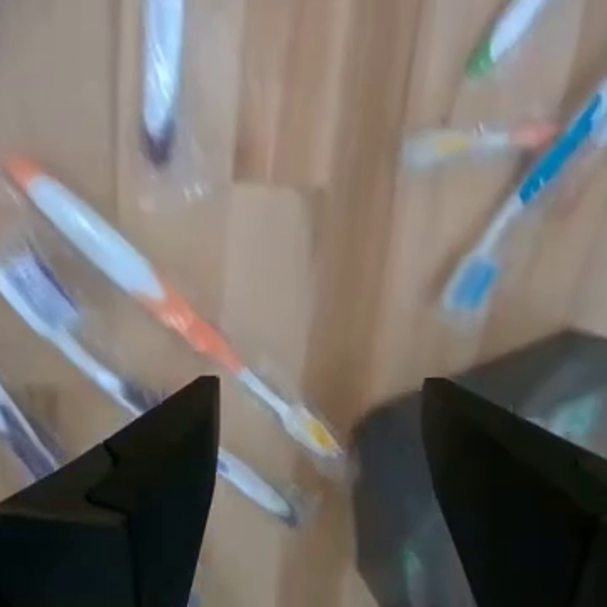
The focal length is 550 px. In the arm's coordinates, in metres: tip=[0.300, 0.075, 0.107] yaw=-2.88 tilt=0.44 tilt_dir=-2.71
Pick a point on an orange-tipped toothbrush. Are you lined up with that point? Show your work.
Orange-tipped toothbrush: pixel (107, 250)
Where the gripper would land: (168, 274)
Offset right in the image ≈ -0.023 m
Offset up in the image ≈ 0.011 m
Image right, in the arm's axes = (cos(yaw), sin(yaw)) = (cos(-2.88), sin(-2.88)) = (-0.966, -0.259)
Image up, in the arm's axes = (-sin(yaw), cos(yaw)) = (0.259, -0.966)
Move = offset right · image right + offset up · image up = -0.023 · (-0.966, -0.259) + 0.011 · (0.259, -0.966) = (0.025, -0.005) m
Target = tip + move = (0.300, 0.075) + (0.025, -0.005) = (0.325, 0.070) m
Length of the move = √(0.025² + (-0.005)²) = 0.025 m
Lined up (within 0.02 m)? 0.025 ≥ 0.02, so no
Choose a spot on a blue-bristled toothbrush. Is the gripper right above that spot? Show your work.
Blue-bristled toothbrush: pixel (466, 294)
Where the gripper would land: (168, 274)
Offset right in the image ≈ 0.147 m
Offset up in the image ≈ -0.023 m
Image right, in the arm's axes = (cos(yaw), sin(yaw)) = (cos(-2.88), sin(-2.88)) = (-0.966, -0.259)
Image up, in the arm's axes = (-sin(yaw), cos(yaw)) = (0.259, -0.966)
Move = offset right · image right + offset up · image up = 0.147 · (-0.966, -0.259) + (-0.023) · (0.259, -0.966) = (-0.148, -0.016) m
Target = tip + move = (0.300, 0.075) + (-0.148, -0.016) = (0.152, 0.059) m
Length of the move = √((-0.148)² + (-0.016)²) = 0.149 m
Lined up (within 0.02 m)? 0.149 ≥ 0.02, so no
